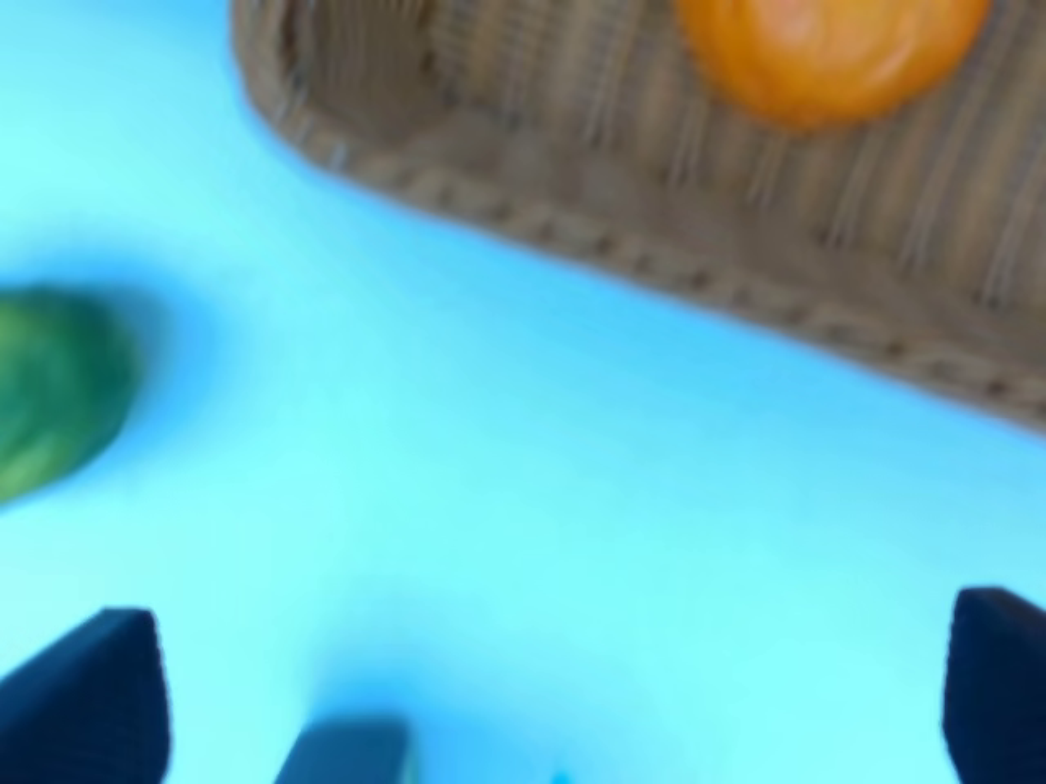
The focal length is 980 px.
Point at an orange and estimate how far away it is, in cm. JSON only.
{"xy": [808, 64], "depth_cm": 22.9}
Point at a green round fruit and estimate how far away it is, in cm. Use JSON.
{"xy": [71, 374], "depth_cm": 25.0}
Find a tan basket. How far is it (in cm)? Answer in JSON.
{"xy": [553, 123], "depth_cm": 27.2}
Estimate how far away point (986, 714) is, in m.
0.109
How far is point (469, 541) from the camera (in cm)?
30.2
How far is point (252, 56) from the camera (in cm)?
22.2
